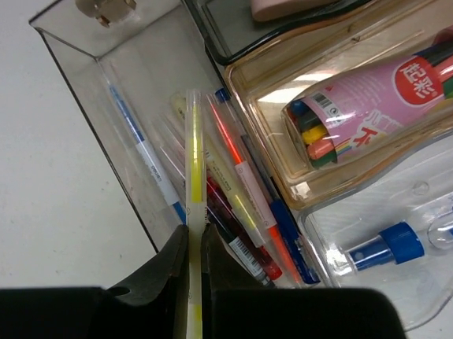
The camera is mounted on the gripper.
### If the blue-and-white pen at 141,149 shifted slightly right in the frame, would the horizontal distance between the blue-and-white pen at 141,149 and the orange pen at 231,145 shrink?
yes

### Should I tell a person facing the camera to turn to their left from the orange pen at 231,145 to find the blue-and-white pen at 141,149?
no

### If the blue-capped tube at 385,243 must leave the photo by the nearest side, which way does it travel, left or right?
right

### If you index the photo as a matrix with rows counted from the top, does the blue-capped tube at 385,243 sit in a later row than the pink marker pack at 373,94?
yes

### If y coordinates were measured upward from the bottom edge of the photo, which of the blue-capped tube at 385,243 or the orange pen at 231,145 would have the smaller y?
the blue-capped tube

